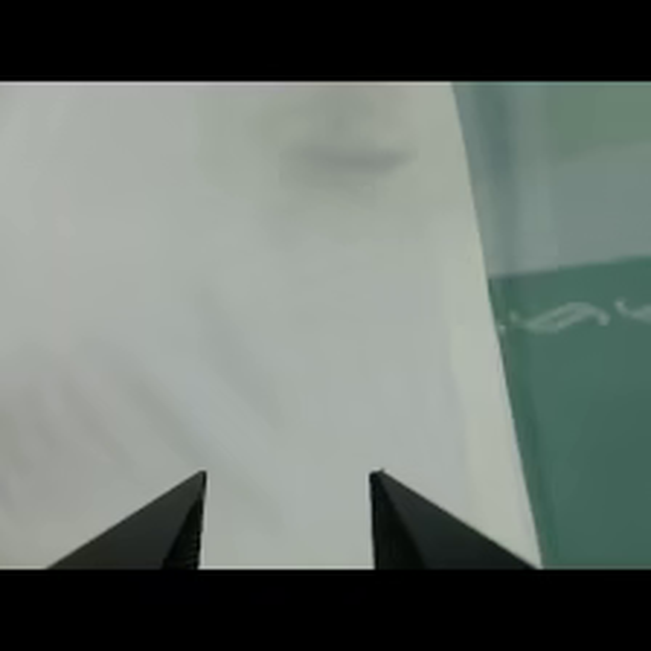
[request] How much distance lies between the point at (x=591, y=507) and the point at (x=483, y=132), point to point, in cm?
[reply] I'd say 14.7 cm.
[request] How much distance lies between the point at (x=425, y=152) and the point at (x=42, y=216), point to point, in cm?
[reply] I'd say 22.7 cm.
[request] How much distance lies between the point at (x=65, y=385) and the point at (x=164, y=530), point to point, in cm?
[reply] I'd say 27.5 cm.
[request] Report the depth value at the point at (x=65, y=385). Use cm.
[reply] I'd say 40.1 cm.
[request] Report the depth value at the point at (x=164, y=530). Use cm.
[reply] Close to 14.8 cm.
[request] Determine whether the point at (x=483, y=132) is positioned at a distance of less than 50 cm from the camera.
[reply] Yes
